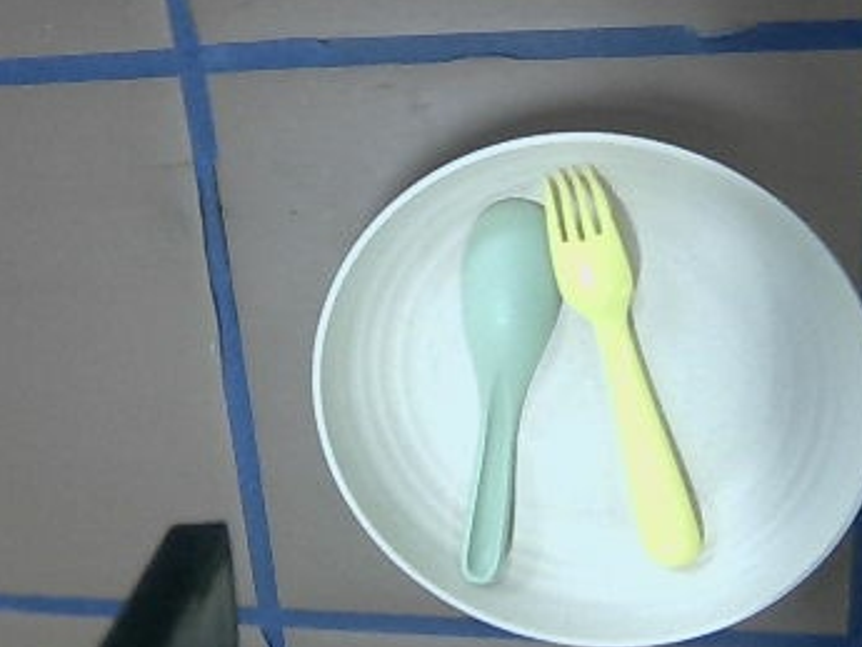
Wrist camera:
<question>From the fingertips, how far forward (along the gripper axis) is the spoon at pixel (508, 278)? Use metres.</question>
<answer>0.249 m</answer>
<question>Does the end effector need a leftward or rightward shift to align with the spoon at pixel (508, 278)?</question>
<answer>Left</answer>
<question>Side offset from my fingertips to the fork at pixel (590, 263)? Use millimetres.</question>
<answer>Right: 15 mm</answer>
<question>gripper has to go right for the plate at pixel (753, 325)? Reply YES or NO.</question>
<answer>YES</answer>
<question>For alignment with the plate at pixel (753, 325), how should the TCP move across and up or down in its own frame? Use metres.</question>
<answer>Right: 0.074 m / down: 0.038 m</answer>
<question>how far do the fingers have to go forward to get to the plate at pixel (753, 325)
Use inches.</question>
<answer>10.2 in</answer>
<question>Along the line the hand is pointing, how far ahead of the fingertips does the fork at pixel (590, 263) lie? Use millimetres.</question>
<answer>246 mm</answer>
